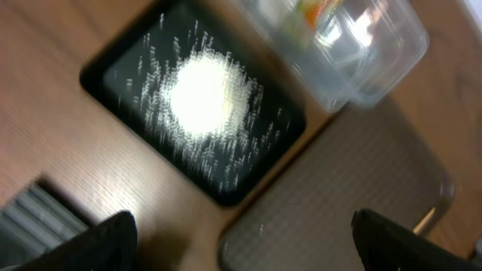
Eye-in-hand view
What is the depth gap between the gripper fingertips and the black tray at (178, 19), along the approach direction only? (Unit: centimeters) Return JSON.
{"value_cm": 31.9}
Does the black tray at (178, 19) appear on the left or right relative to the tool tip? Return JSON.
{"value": "left"}
